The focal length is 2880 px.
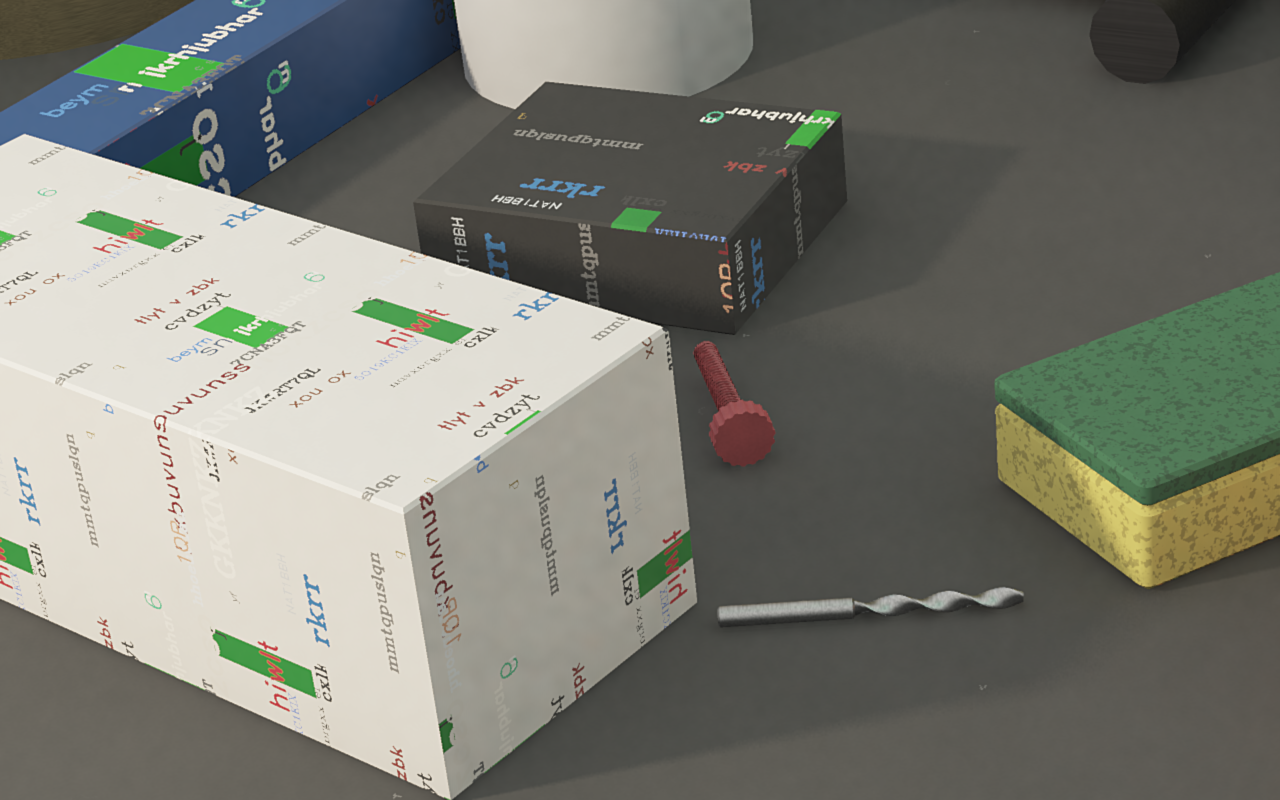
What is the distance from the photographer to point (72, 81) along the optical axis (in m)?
0.80

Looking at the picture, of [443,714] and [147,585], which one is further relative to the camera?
[147,585]

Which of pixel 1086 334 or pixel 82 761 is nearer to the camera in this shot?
pixel 82 761

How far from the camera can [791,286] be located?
73.3cm

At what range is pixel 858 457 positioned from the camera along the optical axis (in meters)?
0.66

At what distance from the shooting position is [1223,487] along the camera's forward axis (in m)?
0.60

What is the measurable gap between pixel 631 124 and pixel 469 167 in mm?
46

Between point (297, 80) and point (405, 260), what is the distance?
0.22 metres

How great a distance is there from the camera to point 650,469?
0.59 metres

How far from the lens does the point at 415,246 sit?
2.538ft

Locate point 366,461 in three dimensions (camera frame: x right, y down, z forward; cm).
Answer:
(-5.2, 1.2, 54.6)

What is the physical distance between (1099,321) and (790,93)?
0.539ft

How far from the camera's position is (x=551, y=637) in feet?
1.89

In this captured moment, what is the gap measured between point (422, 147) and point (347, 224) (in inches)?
1.92

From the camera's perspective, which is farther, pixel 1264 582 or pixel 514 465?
pixel 1264 582

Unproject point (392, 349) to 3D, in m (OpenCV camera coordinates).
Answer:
(-0.050, -0.010, 0.583)

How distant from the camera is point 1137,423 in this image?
0.61 metres
